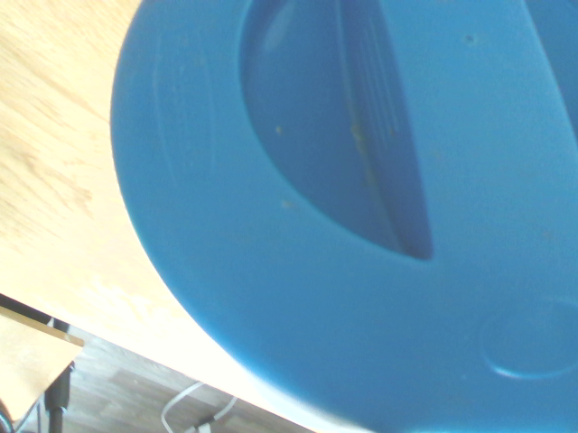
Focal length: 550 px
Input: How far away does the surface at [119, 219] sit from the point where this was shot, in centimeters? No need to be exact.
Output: 40 centimeters.
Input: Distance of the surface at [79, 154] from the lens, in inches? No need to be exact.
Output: 14 inches.
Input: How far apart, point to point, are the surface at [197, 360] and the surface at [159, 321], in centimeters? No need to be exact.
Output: 6 centimeters.
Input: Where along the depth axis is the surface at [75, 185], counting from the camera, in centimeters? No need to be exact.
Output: 38 centimeters.
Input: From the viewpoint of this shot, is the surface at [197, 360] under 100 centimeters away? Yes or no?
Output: Yes.
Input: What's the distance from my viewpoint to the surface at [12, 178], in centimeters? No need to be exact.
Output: 36 centimeters.
